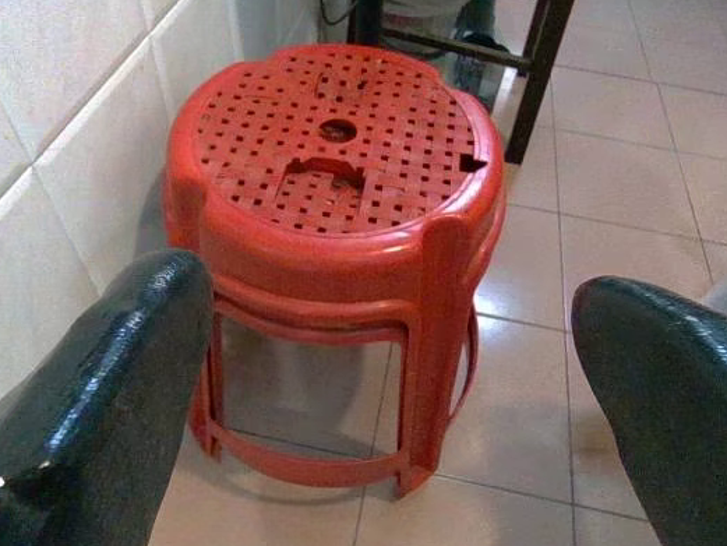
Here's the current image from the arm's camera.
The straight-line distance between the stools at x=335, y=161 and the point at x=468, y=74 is 79.7 centimetres.
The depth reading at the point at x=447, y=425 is 75.6 centimetres.
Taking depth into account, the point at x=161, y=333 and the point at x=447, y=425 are 72.0 centimetres apart.
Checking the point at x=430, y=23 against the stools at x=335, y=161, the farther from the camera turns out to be the point at x=430, y=23.
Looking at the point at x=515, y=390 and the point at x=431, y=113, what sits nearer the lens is the point at x=431, y=113.
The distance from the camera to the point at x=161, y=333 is 7.6 centimetres.
